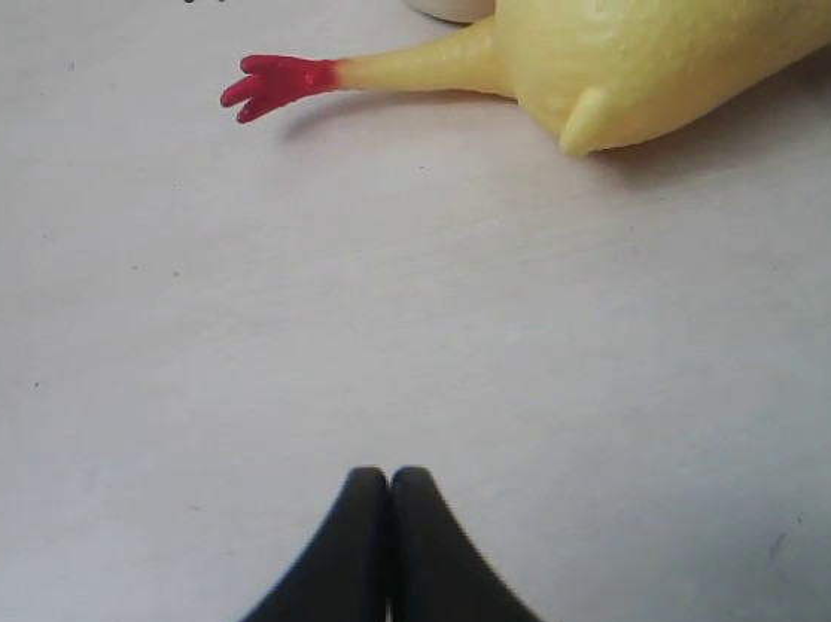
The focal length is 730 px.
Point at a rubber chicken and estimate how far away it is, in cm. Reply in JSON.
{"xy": [609, 73], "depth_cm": 22.2}
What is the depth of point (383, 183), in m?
0.285
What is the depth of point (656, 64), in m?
0.219
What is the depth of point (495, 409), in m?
0.237
